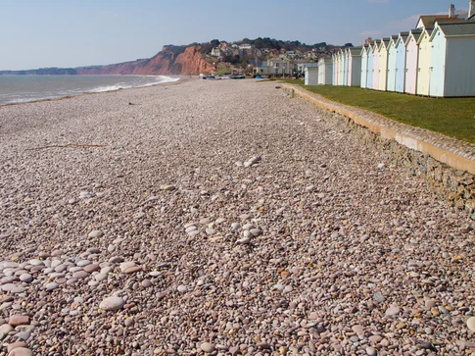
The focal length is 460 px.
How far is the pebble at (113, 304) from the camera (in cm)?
366.9
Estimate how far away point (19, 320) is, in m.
3.481
